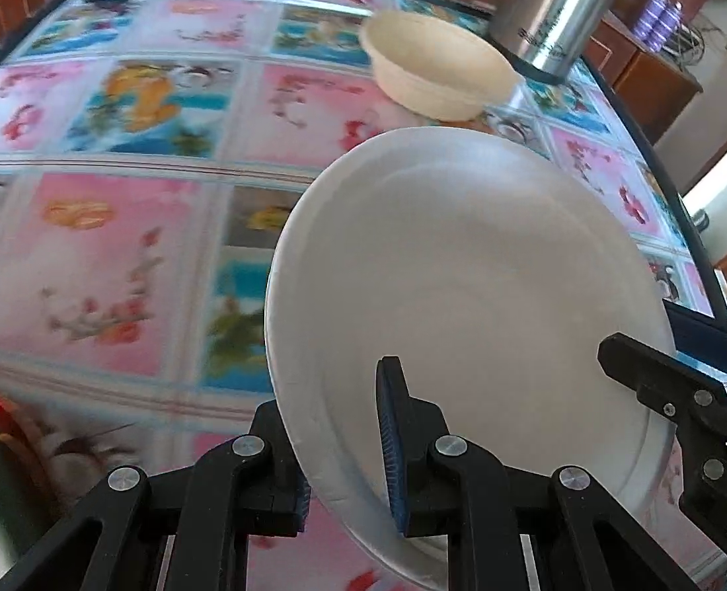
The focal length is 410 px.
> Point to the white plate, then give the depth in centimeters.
483,304, 15.8 centimeters
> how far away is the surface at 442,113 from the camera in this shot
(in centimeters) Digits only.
30.5
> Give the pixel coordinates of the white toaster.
not found
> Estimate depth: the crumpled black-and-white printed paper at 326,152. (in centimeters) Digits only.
crumpled black-and-white printed paper not visible
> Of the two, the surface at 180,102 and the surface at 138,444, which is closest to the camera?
surface at 138,444
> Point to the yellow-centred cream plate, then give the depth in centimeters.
can't see any yellow-centred cream plate
